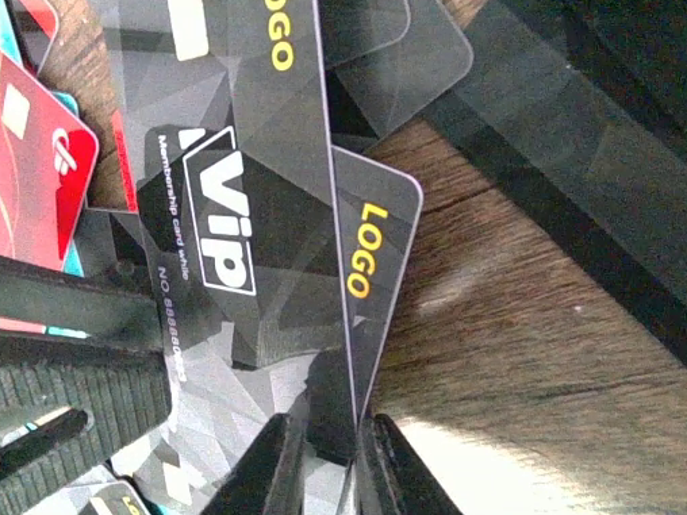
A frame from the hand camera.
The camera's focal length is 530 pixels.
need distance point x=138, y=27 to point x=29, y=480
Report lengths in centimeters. The distance is about 8.6 centimeters.
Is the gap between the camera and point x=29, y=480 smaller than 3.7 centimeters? No.
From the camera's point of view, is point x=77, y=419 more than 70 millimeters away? Yes.
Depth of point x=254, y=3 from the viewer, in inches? Approximately 3.3 inches.
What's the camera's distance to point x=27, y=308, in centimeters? Approximately 10.7 centimeters.
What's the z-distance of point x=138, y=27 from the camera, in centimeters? I'd estimate 9.7 centimeters.
